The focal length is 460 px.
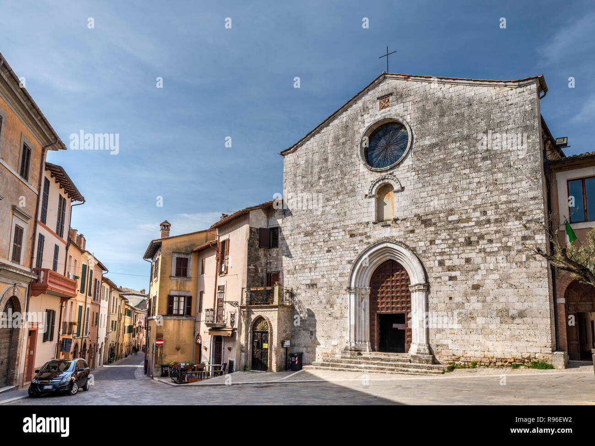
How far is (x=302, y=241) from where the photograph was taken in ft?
77.1

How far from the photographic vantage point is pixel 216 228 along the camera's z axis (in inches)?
1168

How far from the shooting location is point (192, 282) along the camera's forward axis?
106ft

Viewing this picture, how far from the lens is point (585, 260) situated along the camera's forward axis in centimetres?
1380

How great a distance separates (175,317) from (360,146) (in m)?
17.3

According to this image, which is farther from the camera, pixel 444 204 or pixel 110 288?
pixel 110 288

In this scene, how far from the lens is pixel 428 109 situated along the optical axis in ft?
66.2

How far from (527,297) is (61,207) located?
2160 cm

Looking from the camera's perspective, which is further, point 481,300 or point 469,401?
point 481,300

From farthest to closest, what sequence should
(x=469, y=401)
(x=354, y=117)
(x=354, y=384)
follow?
(x=354, y=117)
(x=354, y=384)
(x=469, y=401)

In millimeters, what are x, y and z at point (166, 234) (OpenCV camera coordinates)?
(-10572, 926, 37344)

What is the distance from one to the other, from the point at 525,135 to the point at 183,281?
23.2m

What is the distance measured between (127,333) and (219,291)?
149 ft

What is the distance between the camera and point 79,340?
103 feet

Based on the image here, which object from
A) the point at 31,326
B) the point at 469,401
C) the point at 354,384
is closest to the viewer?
the point at 469,401

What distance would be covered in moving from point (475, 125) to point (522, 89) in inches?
81.9

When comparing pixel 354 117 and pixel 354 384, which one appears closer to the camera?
pixel 354 384

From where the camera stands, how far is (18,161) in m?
16.8

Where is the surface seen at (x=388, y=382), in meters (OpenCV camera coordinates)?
(3.14, 5.50, 15.89)

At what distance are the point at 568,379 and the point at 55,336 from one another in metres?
21.8

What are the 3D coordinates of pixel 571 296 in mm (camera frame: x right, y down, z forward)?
(9846, 2628, 16562)

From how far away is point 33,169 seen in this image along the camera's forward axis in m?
18.3

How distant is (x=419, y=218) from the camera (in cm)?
1958
